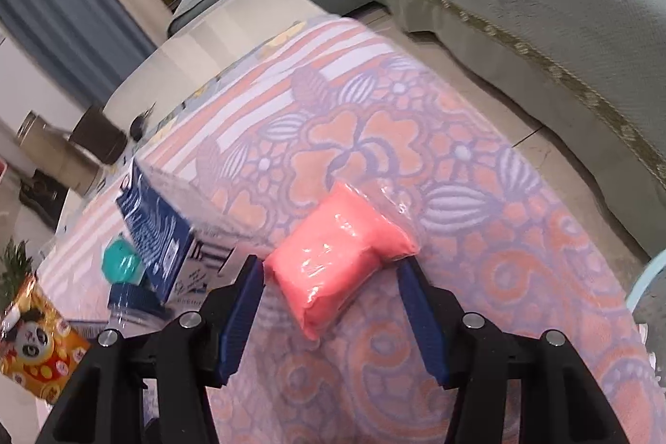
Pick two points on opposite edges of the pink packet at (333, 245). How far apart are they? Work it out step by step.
Real size ~ 3.6 cm
Edges: (307, 215), (364, 282)
Apparent size = sqrt((364 - 307)**2 + (282 - 215)**2) = 88 px
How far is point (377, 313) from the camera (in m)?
0.118
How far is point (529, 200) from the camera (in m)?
0.112
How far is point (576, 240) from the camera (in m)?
0.094
